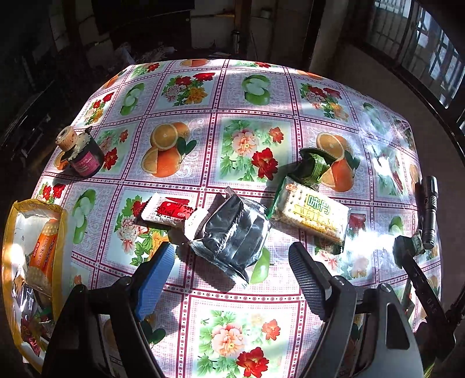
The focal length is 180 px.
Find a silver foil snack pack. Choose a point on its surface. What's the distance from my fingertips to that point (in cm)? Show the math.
Where the fingertips would meet: at (231, 242), depth ≈ 13.1 cm
Silver foil snack pack: at (236, 230), depth ≈ 17.3 cm
Ahead = object depth - fingertip depth = 17.3 - 13.1 = 4.2 cm
Right of the fingertips ≈ 0.5 cm
Down from the fingertips ≈ -0.1 cm
Total distance = sqrt(ahead^2 + right^2 + down^2) = sqrt(4.2^2 + 0.5^2 + (-0.1)^2) = 4.2 cm
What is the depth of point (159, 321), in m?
0.146
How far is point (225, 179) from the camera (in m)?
0.228
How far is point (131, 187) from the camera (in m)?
0.221
